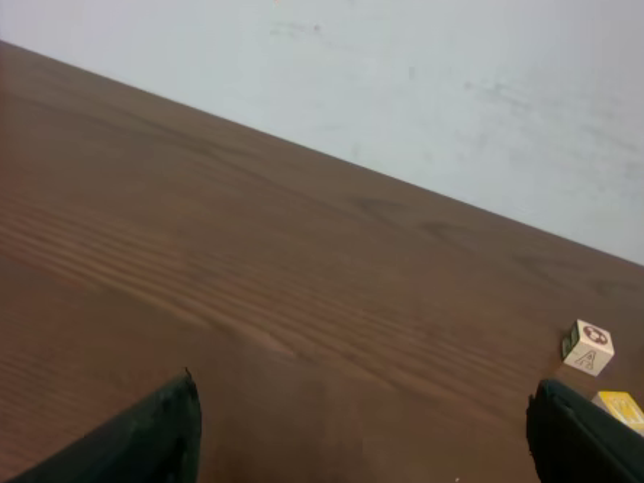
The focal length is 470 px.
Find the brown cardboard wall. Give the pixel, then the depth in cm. I can't see the brown cardboard wall here.
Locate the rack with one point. I can't spot any rack.
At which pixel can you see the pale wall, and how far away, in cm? x=479, y=90, 52.6 cm
